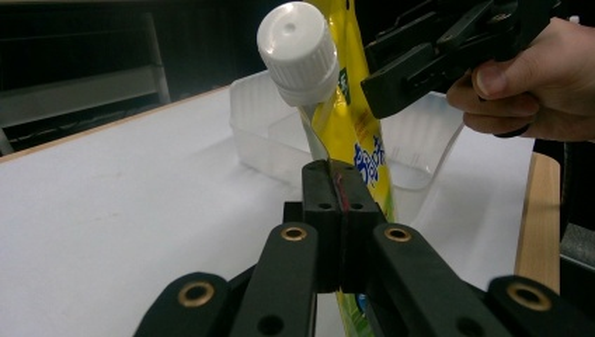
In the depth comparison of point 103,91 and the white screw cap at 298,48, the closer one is the white screw cap at 298,48.
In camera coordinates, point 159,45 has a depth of 1.59 m.
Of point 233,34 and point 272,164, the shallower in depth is point 272,164.
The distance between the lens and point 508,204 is 0.32 m.
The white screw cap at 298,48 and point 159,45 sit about 1.77 m from each other.
